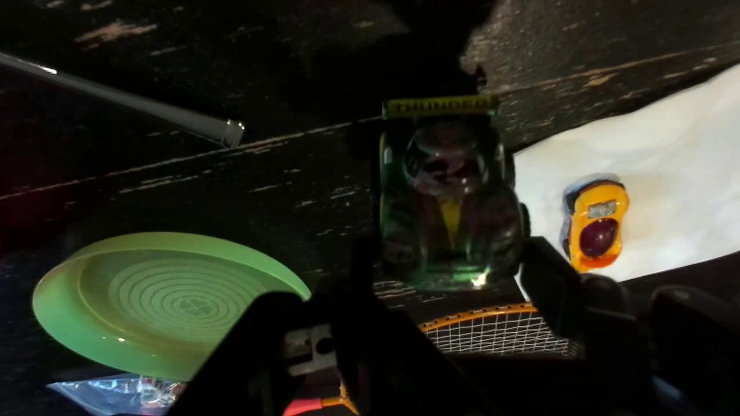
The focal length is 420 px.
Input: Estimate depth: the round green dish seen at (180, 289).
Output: approx. 288 mm
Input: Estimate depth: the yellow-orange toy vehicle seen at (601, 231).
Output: approx. 248 mm
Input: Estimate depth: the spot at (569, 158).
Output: approx. 224 mm
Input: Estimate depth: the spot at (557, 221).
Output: approx. 259 mm
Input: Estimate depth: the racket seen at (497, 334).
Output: approx. 358 mm
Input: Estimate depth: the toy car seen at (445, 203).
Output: approx. 155 mm
